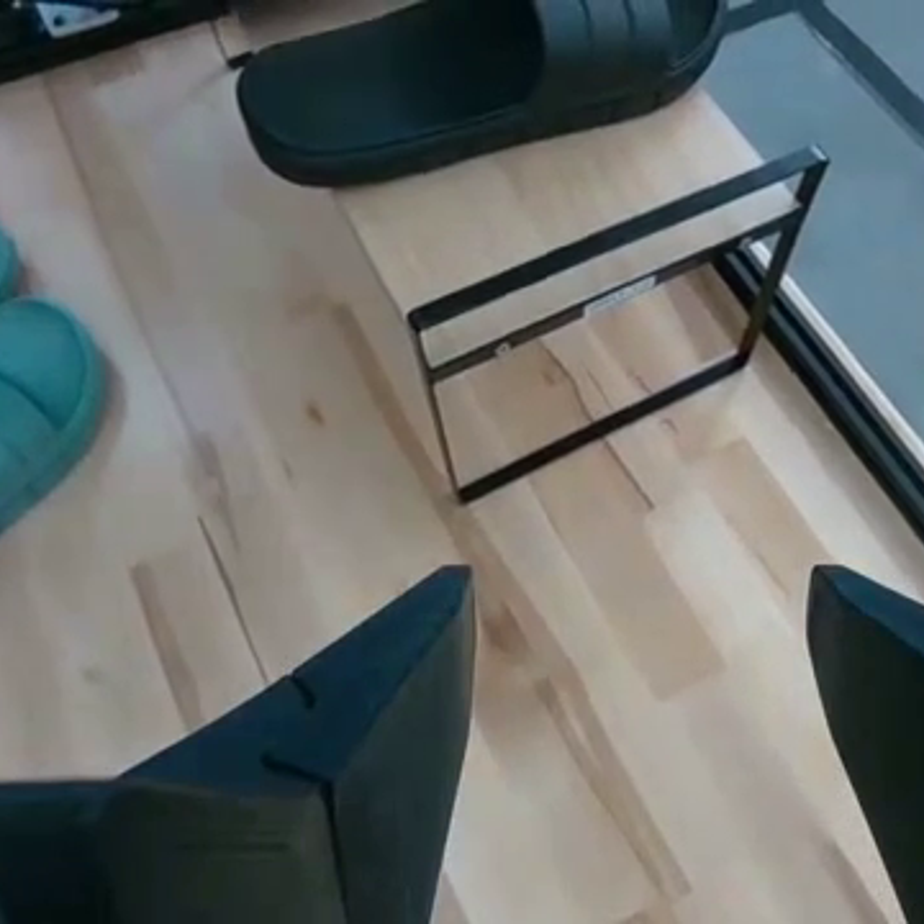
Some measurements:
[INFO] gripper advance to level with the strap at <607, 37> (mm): 332
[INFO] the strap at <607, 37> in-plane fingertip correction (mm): left: 0, up: 105
